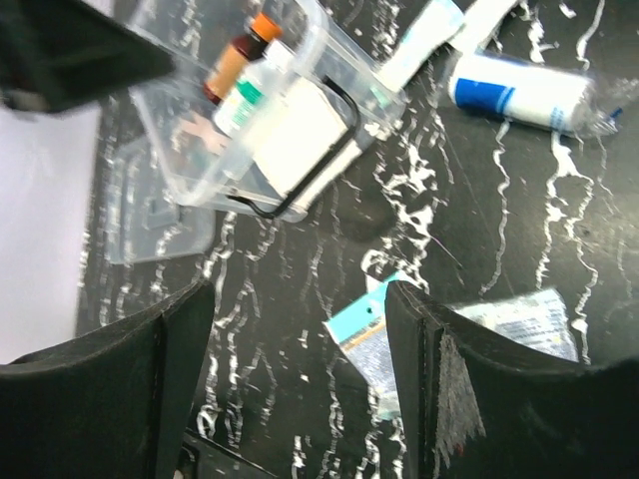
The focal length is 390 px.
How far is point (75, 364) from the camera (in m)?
0.067
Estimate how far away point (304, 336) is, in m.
0.357
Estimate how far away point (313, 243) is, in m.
0.362
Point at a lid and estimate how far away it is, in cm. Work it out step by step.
Location: (265, 27)
Edge pixels: (255, 19), (276, 37)
Apparent size = √((276 − 255)² + (37 − 19)²) = 28 px
True size ≈ 2.6 cm
Distance = focal length × true size ÷ apparent size = 390 × 2.6 ÷ 28 = 36.2 cm
